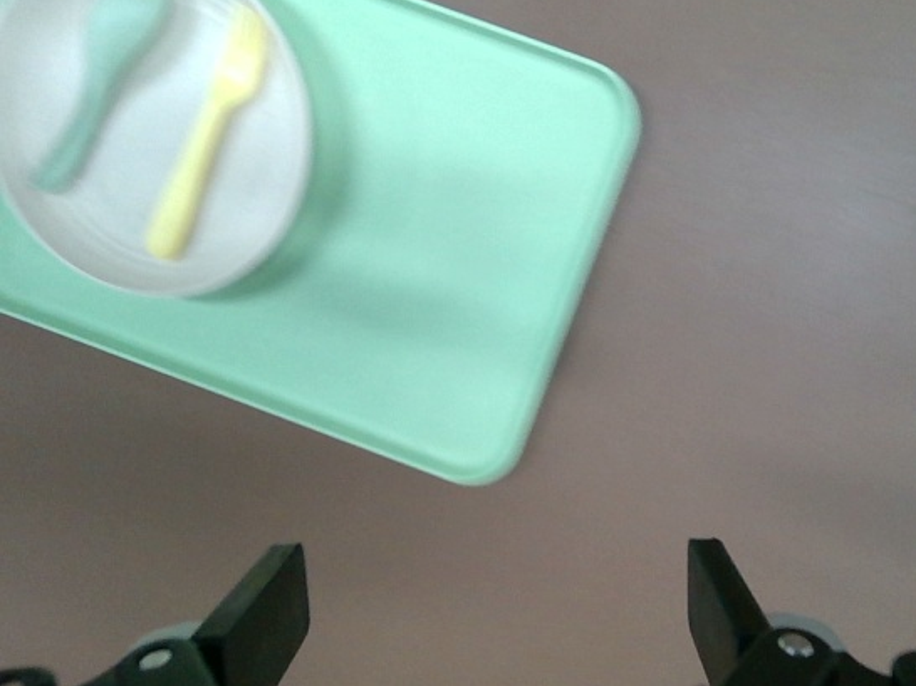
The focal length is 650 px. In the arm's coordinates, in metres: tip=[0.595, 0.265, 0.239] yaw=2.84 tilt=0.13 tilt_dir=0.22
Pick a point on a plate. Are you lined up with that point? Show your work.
Plate: at (94, 222)
Where the gripper would land: (561, 346)
Offset right in the image ≈ -0.290 m
Offset up in the image ≈ 0.076 m
Image right, in the arm's axes = (cos(yaw), sin(yaw)) = (cos(2.84), sin(2.84)) = (-0.955, 0.297)
Image up, in the arm's axes = (-sin(yaw), cos(yaw)) = (-0.297, -0.955)
Move = offset right · image right + offset up · image up = -0.290 · (-0.955, 0.297) + 0.076 · (-0.297, -0.955) = (0.254, -0.159) m
Target = tip + move = (0.595, 0.265) + (0.254, -0.159) = (0.849, 0.106) m
Length of the move = √(0.254² + (-0.159)²) = 0.300 m
Lined up (within 0.02 m)? 0.300 ≥ 0.02, so no
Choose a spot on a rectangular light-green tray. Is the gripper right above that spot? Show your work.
Rectangular light-green tray: at (400, 329)
Where the gripper would land: (561, 346)
Offset right in the image ≈ -0.100 m
Offset up in the image ≈ 0.009 m
Image right, in the arm's axes = (cos(yaw), sin(yaw)) = (cos(2.84), sin(2.84)) = (-0.955, 0.297)
Image up, in the arm's axes = (-sin(yaw), cos(yaw)) = (-0.297, -0.955)
Move = offset right · image right + offset up · image up = -0.100 · (-0.955, 0.297) + 0.009 · (-0.297, -0.955) = (0.093, -0.038) m
Target = tip + move = (0.595, 0.265) + (0.093, -0.038) = (0.688, 0.227) m
Length of the move = √(0.093² + (-0.038)²) = 0.100 m
Lined up (within 0.02 m)? 0.100 ≥ 0.02, so no
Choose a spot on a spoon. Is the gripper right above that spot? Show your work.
Spoon: at (128, 15)
Where the gripper would land: (561, 346)
Offset right in the image ≈ -0.235 m
Offset up in the image ≈ 0.189 m
Image right, in the arm's axes = (cos(yaw), sin(yaw)) = (cos(2.84), sin(2.84)) = (-0.955, 0.297)
Image up, in the arm's axes = (-sin(yaw), cos(yaw)) = (-0.297, -0.955)
Move = offset right · image right + offset up · image up = -0.235 · (-0.955, 0.297) + 0.189 · (-0.297, -0.955) = (0.168, -0.250) m
Target = tip + move = (0.595, 0.265) + (0.168, -0.250) = (0.763, 0.015) m
Length of the move = √(0.168² + (-0.250)²) = 0.301 m
Lined up (within 0.02 m)? 0.301 ≥ 0.02, so no
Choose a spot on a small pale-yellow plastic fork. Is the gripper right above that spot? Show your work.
Small pale-yellow plastic fork: at (240, 69)
Where the gripper would land: (561, 346)
Offset right in the image ≈ -0.181 m
Offset up in the image ≈ 0.162 m
Image right, in the arm's axes = (cos(yaw), sin(yaw)) = (cos(2.84), sin(2.84)) = (-0.955, 0.297)
Image up, in the arm's axes = (-sin(yaw), cos(yaw)) = (-0.297, -0.955)
Move = offset right · image right + offset up · image up = -0.181 · (-0.955, 0.297) + 0.162 · (-0.297, -0.955) = (0.125, -0.208) m
Target = tip + move = (0.595, 0.265) + (0.125, -0.208) = (0.720, 0.057) m
Length of the move = √(0.125² + (-0.208)²) = 0.243 m
Lined up (within 0.02 m)? 0.243 ≥ 0.02, so no
